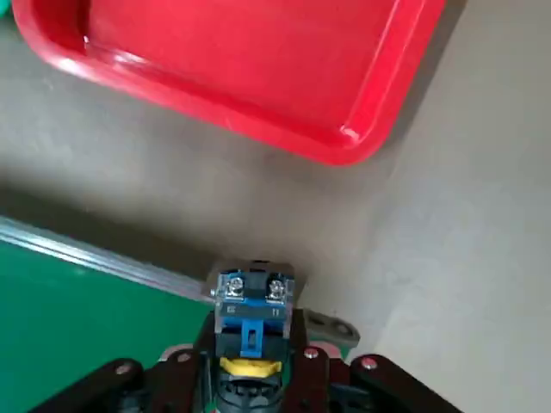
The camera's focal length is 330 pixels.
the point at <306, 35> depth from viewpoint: 241 mm
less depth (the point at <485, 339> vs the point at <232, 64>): the point at <232, 64>
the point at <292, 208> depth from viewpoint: 275 mm
